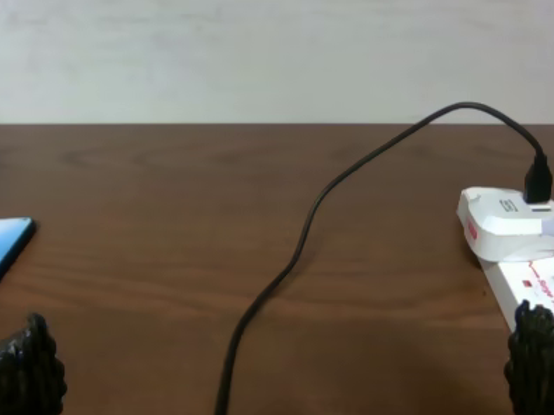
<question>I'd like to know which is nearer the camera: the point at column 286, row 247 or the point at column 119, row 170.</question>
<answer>the point at column 286, row 247</answer>
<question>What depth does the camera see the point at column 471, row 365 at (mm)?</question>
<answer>282mm</answer>
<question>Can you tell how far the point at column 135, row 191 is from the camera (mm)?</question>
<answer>484mm</answer>
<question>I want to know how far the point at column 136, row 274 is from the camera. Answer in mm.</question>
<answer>371mm</answer>
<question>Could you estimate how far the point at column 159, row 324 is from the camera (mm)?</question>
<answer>324mm</answer>
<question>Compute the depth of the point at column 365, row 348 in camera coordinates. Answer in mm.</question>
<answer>298mm</answer>
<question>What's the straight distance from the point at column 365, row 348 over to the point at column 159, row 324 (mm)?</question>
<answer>144mm</answer>
